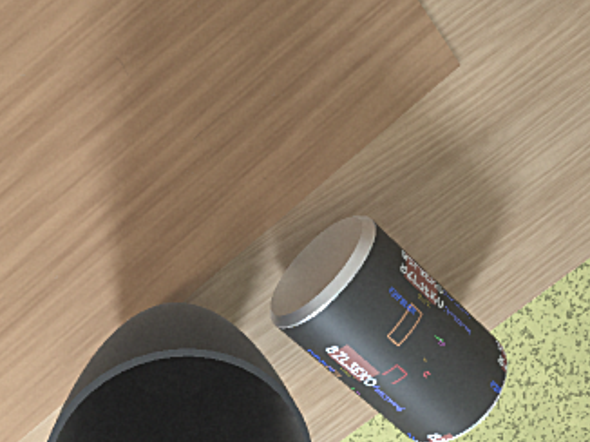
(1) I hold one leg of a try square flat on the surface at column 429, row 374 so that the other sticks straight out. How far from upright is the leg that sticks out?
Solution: 6°
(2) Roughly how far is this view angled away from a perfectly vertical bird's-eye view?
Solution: 15°
